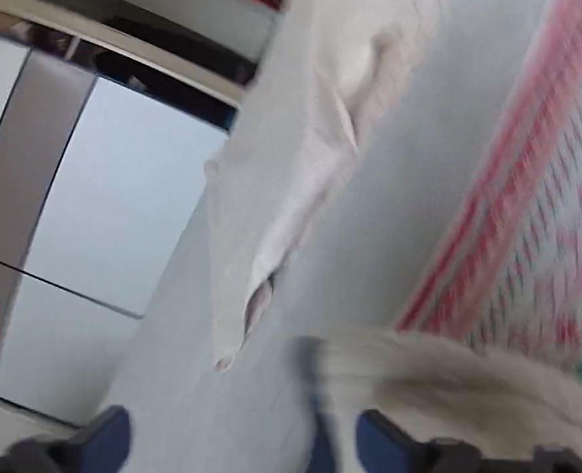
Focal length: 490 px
[INFO] point (77,114) depth (from camera): 164cm
[INFO] folded beige cloth pixel: (301,153)
